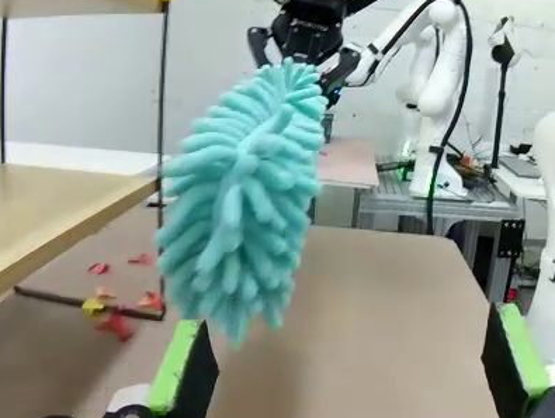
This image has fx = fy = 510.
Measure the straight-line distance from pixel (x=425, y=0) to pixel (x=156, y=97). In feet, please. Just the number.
7.2
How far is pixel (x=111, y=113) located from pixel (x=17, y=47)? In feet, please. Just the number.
3.0
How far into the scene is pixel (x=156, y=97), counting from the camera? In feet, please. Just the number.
10.8
